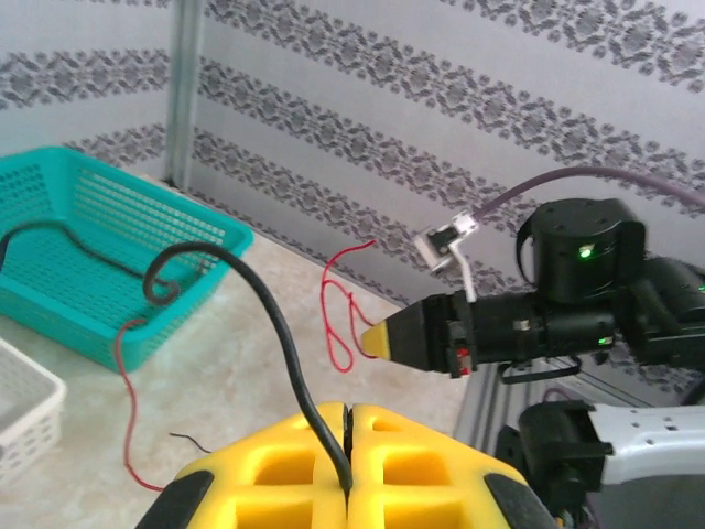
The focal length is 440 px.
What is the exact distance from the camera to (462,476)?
0.210ft

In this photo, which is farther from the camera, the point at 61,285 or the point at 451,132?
the point at 451,132

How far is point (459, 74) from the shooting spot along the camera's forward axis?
24.42 inches

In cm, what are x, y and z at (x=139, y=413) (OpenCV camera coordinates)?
(-22.2, 15.7, 46.4)

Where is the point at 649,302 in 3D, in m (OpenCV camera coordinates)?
(0.217, 0.024, 0.305)

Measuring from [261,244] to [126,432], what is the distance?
1.326 feet

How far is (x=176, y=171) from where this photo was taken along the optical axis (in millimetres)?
889

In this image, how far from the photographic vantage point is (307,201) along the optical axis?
820 millimetres

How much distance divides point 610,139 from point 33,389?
2.411 ft

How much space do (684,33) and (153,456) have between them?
758 millimetres

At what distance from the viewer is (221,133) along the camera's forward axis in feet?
2.727

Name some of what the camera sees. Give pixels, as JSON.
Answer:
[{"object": "dark cable", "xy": [267, 303]}]

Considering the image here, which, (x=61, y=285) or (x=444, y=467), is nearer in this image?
(x=444, y=467)

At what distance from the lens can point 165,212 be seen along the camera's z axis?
0.633 metres

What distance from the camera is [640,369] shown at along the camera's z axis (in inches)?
27.54

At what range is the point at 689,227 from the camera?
1.941 ft

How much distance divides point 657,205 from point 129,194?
75.4 centimetres

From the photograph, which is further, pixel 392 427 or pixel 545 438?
pixel 545 438
